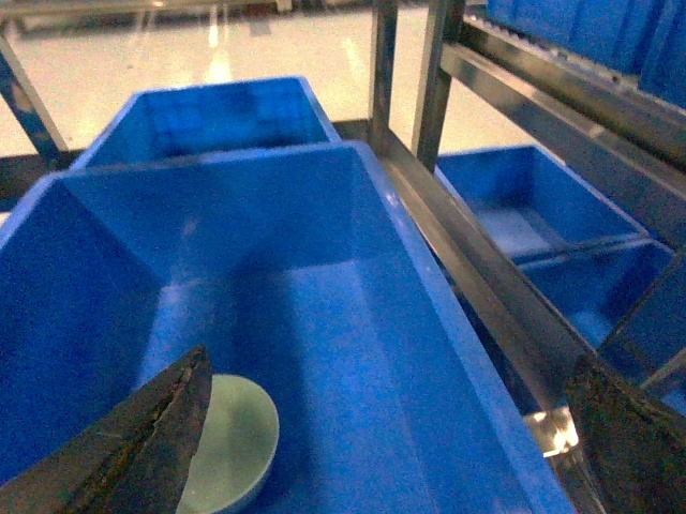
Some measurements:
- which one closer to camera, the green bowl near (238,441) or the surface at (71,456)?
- The surface at (71,456) is the nearer one.
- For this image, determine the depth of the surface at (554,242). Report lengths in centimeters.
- That's 117.6 cm.
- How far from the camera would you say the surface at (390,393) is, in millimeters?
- Somewhere near 434 mm.
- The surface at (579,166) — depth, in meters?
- Maybe 0.495 m.
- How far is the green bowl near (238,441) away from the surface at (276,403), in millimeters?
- My estimate is 53 mm.
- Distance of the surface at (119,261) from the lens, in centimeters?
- Roughly 53.3 cm.
